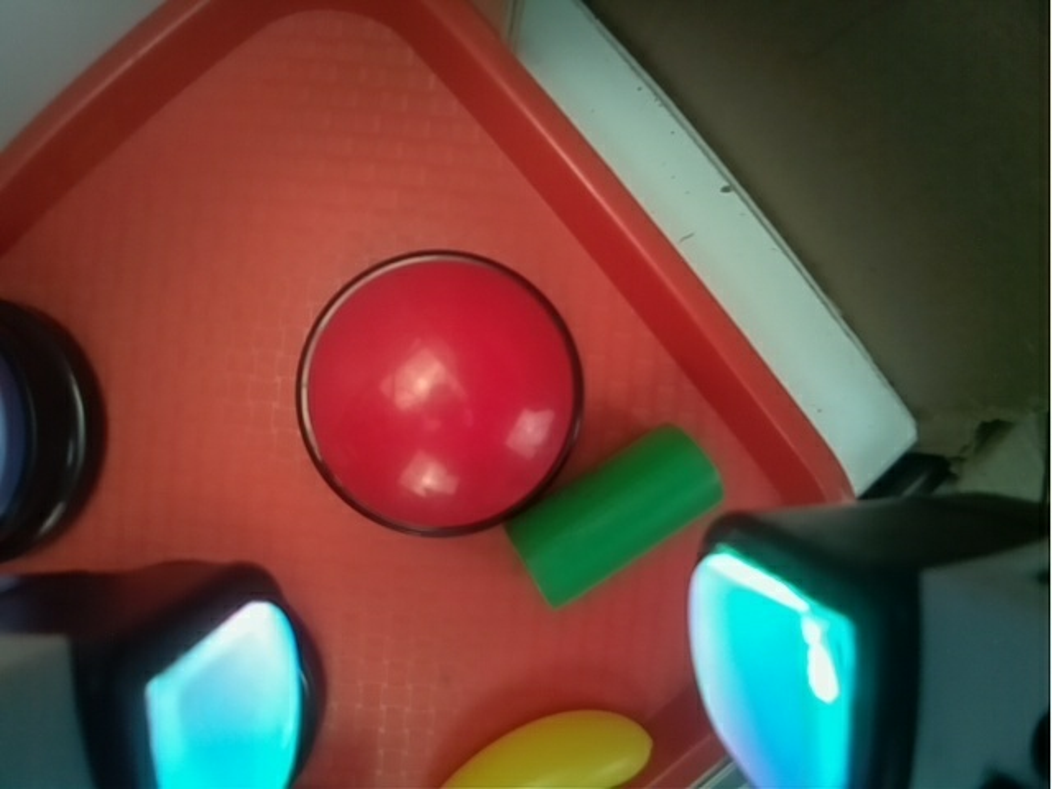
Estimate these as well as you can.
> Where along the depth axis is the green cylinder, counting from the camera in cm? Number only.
16.0
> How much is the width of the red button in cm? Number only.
7.8
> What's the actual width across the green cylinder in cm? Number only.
2.9
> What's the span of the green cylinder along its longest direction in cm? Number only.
6.3
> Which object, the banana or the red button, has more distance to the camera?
banana
